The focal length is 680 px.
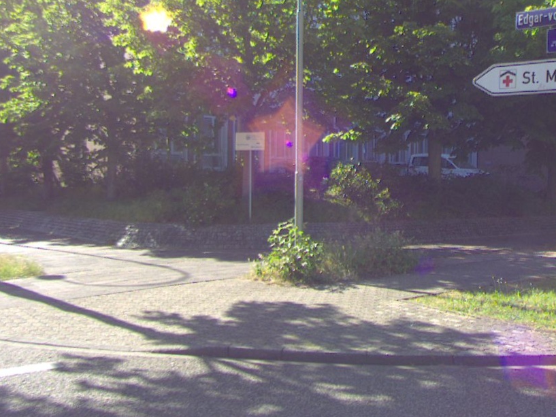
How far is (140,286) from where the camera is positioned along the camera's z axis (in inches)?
398

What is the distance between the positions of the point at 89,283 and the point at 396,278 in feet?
15.4

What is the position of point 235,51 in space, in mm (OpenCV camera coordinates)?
(-1033, -3743, 16843)

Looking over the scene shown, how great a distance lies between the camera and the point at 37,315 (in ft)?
27.5

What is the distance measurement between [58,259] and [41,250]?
94.0 inches

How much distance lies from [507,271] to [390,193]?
8.61 metres

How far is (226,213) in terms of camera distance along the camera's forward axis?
16.3 m

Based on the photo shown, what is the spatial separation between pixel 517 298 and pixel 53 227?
15.9m

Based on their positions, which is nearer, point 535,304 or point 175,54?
point 535,304

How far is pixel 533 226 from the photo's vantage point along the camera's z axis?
19.8 meters

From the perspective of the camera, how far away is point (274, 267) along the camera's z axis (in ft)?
33.5

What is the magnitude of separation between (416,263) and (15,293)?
20.9 feet

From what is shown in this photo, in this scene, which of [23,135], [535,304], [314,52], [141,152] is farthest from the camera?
[141,152]

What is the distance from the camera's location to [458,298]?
8327 mm

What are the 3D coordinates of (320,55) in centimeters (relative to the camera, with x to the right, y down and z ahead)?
(109, -375, 1710)

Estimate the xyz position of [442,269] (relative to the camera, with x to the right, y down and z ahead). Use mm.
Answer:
(2800, 1000, 11289)

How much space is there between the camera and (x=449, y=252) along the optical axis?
45.1 ft

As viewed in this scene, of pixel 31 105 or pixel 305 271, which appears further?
pixel 31 105

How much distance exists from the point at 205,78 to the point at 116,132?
6.96 metres

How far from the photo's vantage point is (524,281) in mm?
9707

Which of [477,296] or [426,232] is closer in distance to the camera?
[477,296]

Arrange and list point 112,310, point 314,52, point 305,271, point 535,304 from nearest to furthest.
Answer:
point 535,304, point 112,310, point 305,271, point 314,52

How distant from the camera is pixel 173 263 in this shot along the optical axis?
12717 mm
